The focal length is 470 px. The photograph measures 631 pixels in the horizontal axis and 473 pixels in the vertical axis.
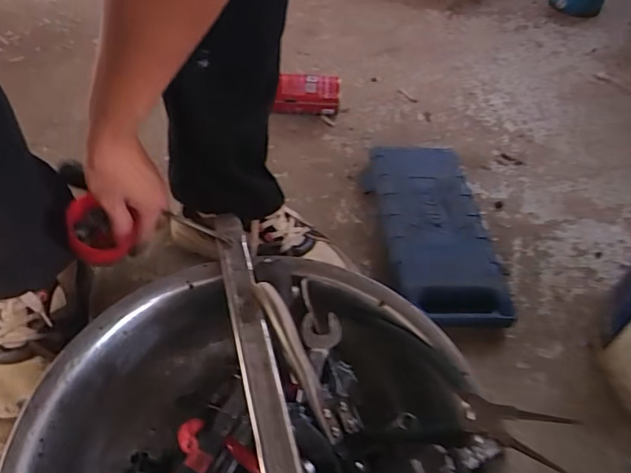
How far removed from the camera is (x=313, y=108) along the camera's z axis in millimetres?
819

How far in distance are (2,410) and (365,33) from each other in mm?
999

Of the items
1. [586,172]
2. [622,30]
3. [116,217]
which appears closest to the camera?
[116,217]

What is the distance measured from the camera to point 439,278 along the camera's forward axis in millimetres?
603

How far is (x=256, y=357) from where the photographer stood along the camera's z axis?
40.0 centimetres

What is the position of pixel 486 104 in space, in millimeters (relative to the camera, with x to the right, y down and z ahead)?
(325, -251, 901)

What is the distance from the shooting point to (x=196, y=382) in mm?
496

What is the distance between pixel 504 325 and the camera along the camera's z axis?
0.572 m

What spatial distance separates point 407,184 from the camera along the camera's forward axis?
68.1cm

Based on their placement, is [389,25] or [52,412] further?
[389,25]

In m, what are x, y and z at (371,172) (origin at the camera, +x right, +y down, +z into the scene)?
(0.088, -0.100, 0.744)

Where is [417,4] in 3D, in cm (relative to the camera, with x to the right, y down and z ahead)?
(26.8, -61.0, 124.6)

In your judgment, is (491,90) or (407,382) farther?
(491,90)

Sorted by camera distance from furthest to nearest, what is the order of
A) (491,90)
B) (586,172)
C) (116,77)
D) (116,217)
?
(491,90)
(586,172)
(116,217)
(116,77)

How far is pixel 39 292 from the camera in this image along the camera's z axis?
464 millimetres

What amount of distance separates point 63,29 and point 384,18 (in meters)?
0.741

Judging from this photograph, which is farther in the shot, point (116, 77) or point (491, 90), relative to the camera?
point (491, 90)

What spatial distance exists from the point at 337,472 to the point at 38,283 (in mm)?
333

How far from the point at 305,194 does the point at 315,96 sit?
0.198m

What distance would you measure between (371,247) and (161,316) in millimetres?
299

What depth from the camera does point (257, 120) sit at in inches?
20.05

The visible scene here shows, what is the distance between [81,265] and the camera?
52.6 cm

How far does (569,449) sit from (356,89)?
698mm
